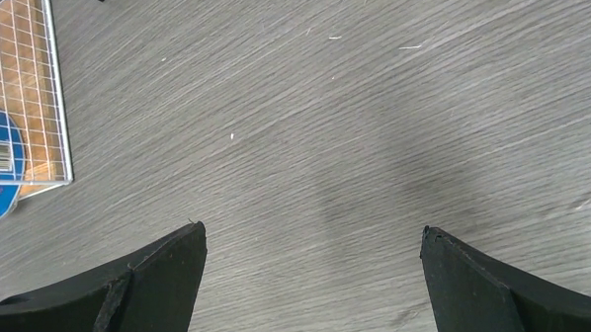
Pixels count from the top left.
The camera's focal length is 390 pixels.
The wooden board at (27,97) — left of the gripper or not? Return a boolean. True
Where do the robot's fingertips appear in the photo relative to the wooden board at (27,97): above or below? Below.
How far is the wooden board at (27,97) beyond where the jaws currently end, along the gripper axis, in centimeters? Approx. 20.9 centimeters.
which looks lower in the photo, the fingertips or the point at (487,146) The fingertips.
